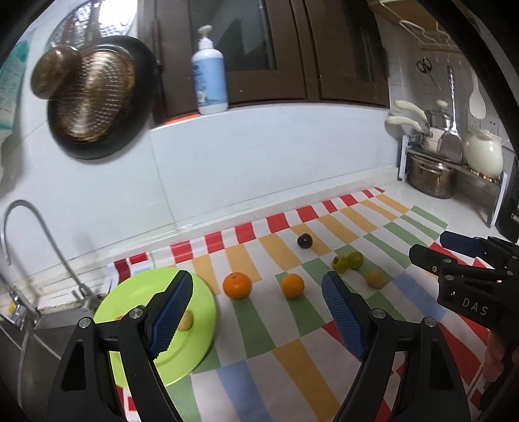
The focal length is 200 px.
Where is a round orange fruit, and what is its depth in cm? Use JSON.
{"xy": [236, 283], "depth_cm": 26.6}
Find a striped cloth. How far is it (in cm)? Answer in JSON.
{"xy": [278, 361], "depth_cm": 18.5}
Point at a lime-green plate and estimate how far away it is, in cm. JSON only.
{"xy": [188, 348], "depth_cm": 19.7}
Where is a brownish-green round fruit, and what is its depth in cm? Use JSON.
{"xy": [356, 258], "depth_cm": 28.4}
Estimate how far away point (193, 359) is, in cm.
17.9
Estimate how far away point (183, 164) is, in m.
0.33
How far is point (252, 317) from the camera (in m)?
0.24
